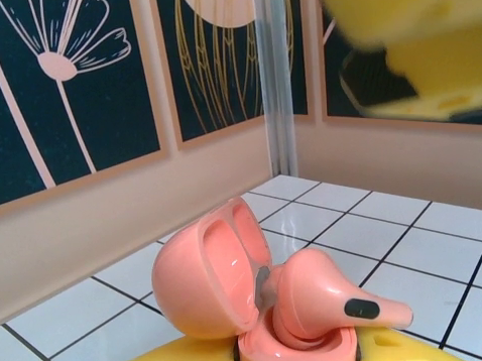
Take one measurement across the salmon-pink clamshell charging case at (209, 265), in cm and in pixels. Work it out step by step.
True size ≈ 2.0 cm
Edges: (187, 227), (246, 331)
Size in pixels = √((246 - 187)² + (331 - 227)²) = 120 px
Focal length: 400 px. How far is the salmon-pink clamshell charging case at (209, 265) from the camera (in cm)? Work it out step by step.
Depth = focal length × true size / size in pixels = 400 × 2.0 / 120 = 6.7 cm
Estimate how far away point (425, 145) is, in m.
0.659
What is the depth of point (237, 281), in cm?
7.3
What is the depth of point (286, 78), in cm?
76.0
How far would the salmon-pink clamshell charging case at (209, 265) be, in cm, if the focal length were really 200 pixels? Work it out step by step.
Depth = focal length × true size / size in pixels = 200 × 2.0 / 120 = 3.3 cm
